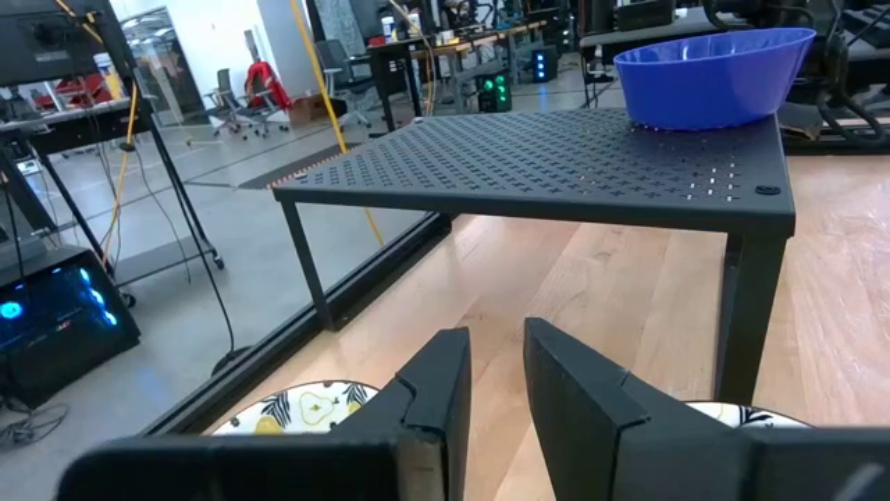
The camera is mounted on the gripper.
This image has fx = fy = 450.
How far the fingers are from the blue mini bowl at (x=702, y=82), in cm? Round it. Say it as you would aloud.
Twenty-four centimetres.

